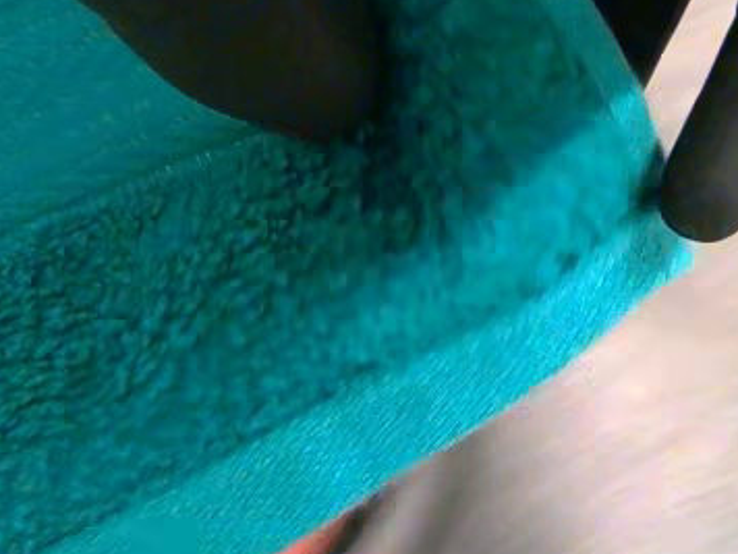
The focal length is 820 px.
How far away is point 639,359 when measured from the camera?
59.3 cm

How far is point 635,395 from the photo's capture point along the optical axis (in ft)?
1.983

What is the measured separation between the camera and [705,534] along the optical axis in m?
0.612

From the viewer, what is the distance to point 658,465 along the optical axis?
0.613 metres

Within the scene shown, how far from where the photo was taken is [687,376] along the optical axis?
58.0cm

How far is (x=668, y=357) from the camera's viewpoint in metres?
0.582

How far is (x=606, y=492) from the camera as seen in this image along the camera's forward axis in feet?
2.104

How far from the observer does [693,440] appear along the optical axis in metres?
0.594
